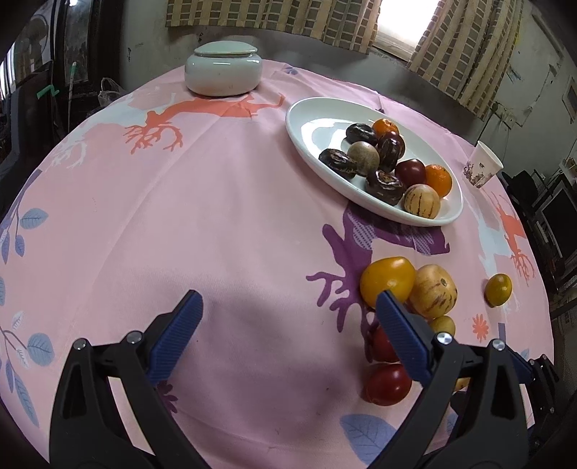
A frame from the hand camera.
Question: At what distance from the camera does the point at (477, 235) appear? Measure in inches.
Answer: Depth: 9.4 in.

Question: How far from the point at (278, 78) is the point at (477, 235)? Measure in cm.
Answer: Around 46.1 cm, point to point.

